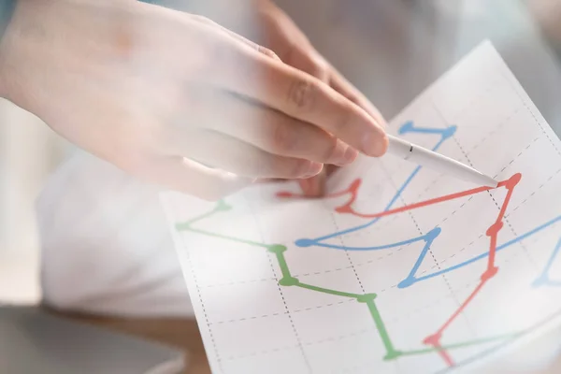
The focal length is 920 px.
Q: is the pen at x=438, y=162 thinner than 2 centimetres across
Answer in JSON.
A: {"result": true}
Q: What's the camera depth reading for the pen at x=438, y=162, in cm? Roughly is fine. Answer in JSON.
A: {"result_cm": 44}
